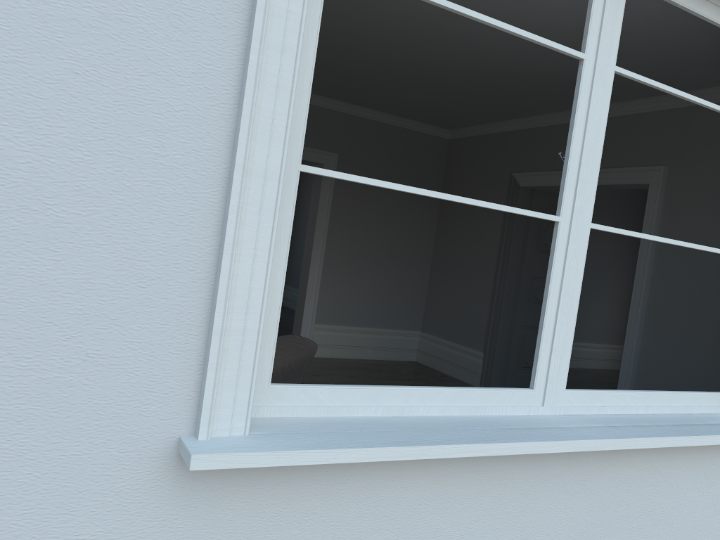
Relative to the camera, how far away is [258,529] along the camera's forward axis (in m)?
1.57

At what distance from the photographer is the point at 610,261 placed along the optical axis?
29.0 feet

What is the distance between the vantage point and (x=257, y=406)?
1.68 m

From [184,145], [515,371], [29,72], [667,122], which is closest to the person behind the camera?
[29,72]

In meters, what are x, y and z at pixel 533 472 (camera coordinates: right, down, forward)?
(0.56, 0.66, 2.00)

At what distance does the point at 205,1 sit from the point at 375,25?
300cm

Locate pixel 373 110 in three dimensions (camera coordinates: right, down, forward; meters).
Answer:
(0.14, -1.68, 6.75)

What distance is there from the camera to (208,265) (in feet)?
4.74

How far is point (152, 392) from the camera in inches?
55.6

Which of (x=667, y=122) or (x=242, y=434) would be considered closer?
(x=242, y=434)

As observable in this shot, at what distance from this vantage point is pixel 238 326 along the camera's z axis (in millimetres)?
1478

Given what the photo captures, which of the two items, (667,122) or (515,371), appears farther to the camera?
(515,371)

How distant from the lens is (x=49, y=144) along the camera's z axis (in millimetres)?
1268

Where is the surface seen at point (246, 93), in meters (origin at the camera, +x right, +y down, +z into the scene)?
(-0.26, -0.39, 1.41)

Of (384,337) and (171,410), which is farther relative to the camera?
(384,337)

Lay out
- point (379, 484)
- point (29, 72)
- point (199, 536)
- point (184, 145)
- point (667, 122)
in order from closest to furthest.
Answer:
point (29, 72) → point (184, 145) → point (199, 536) → point (379, 484) → point (667, 122)

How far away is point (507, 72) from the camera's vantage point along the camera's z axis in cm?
476

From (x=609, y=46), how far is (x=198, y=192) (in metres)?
1.56

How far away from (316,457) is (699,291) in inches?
154

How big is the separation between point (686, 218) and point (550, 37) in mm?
1756

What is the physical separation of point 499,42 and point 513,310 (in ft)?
9.66

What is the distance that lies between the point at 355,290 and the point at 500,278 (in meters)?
1.63

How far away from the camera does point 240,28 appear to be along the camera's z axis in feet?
4.68
